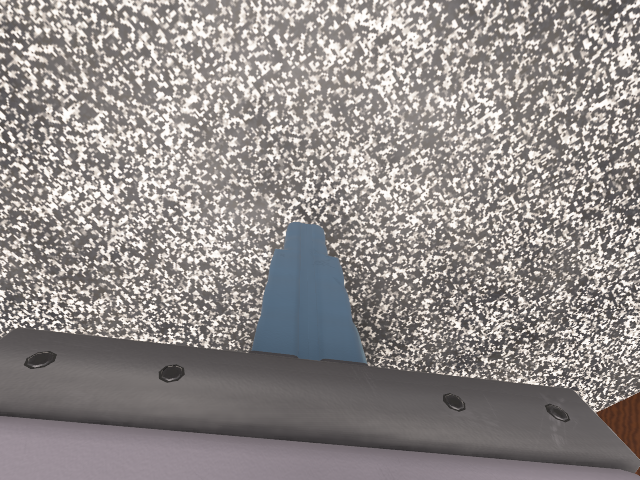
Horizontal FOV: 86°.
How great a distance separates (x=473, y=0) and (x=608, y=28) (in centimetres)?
8.8

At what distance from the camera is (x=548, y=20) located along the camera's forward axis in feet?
0.687

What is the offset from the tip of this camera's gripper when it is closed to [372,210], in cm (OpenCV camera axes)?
(4.8, -2.3, 4.1)

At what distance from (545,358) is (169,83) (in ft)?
1.216

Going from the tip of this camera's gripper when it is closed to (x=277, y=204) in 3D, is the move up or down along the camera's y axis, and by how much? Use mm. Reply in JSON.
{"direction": "up", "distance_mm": 26}

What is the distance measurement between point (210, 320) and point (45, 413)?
229mm

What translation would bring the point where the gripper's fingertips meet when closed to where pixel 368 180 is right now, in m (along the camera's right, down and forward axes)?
(0.044, -0.043, 0.033)

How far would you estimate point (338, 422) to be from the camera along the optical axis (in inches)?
2.49

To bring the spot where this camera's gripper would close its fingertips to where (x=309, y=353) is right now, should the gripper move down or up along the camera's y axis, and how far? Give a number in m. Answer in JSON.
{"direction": "down", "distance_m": 0.031}

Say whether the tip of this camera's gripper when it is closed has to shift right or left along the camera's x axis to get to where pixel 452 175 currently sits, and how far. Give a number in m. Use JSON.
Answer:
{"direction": "right", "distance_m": 0.104}

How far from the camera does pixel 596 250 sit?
269 mm

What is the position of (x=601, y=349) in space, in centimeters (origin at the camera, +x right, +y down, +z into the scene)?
(25.1, 9.8, 30.5)

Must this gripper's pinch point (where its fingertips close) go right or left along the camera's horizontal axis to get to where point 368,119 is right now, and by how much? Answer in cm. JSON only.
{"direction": "right", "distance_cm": 4.2}

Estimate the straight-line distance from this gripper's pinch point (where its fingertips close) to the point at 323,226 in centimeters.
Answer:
4.7

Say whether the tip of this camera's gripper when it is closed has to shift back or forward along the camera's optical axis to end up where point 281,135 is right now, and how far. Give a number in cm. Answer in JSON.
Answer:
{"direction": "forward", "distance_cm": 2.0}

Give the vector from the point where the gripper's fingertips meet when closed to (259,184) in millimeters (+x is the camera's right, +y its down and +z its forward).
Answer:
(-32, -40, 31)

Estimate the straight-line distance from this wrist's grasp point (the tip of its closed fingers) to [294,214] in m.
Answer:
0.045

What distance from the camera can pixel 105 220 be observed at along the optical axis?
0.244 m

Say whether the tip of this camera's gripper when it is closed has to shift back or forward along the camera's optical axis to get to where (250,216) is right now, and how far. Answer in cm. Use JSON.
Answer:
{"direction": "forward", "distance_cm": 3.9}

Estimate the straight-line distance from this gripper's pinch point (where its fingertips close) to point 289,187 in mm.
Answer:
51
